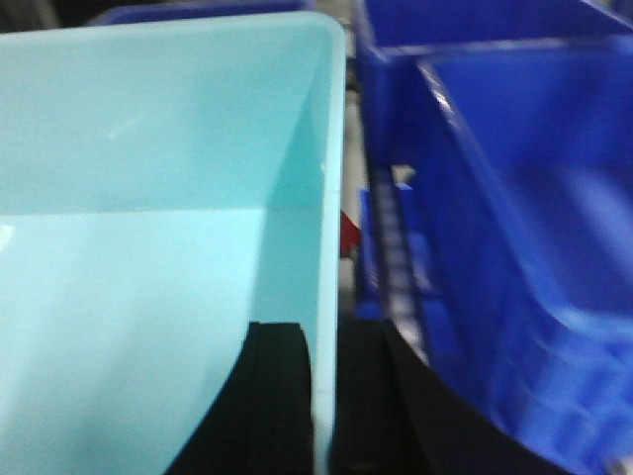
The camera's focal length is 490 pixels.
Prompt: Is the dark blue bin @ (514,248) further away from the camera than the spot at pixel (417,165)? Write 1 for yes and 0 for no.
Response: 0

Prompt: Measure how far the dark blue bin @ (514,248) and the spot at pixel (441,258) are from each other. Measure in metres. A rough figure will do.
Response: 0.23 m

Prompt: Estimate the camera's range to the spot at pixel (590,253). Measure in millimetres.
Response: 538 mm

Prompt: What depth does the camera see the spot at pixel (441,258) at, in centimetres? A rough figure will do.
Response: 53 cm

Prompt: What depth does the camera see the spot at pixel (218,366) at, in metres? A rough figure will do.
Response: 0.25 m

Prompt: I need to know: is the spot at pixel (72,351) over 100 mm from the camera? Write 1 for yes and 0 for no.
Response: 1

